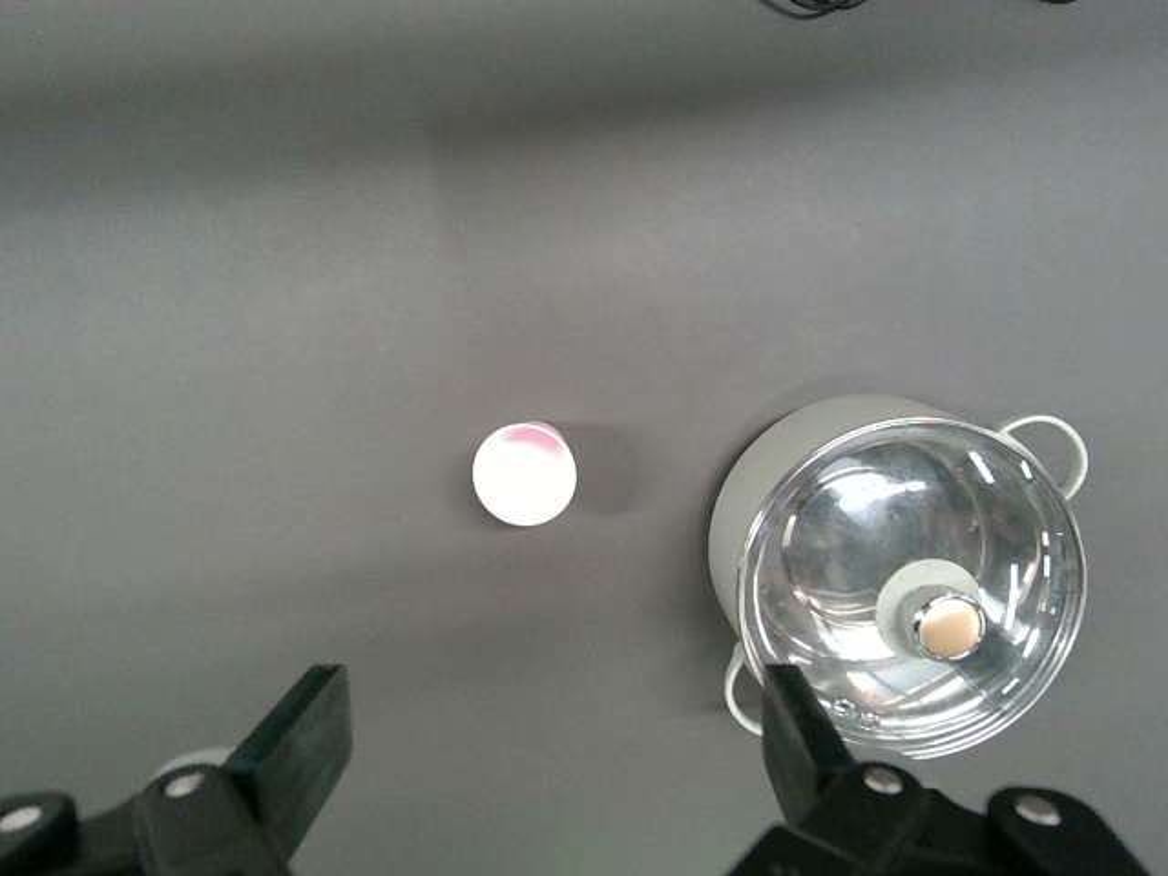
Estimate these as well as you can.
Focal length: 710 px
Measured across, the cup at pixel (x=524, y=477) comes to 0.08m.
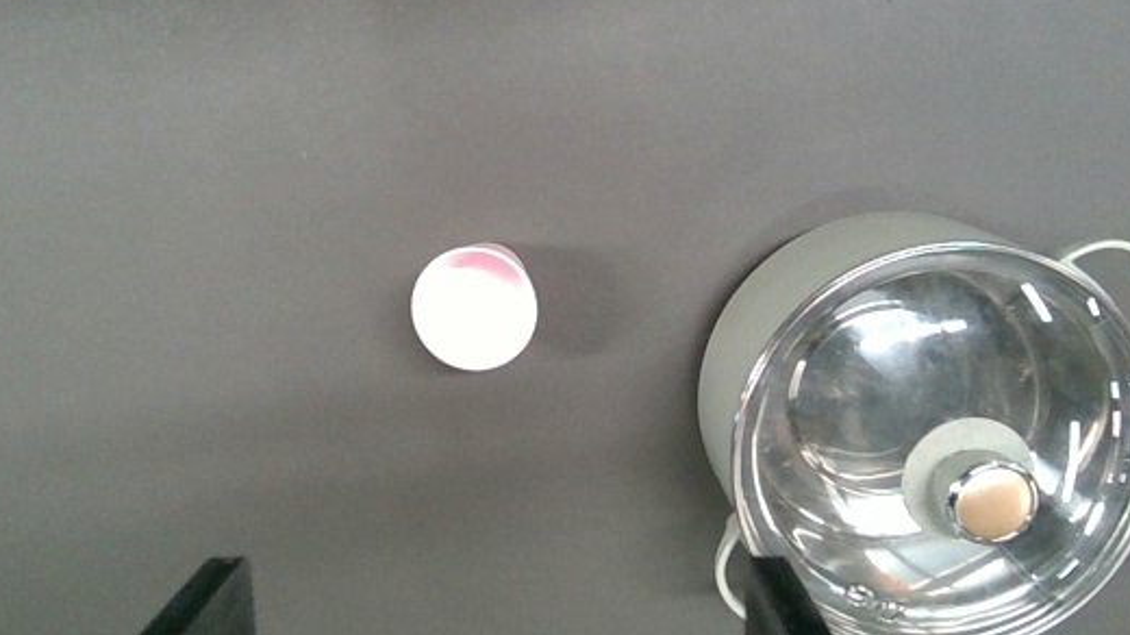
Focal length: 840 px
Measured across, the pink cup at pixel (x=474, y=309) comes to 0.08m.
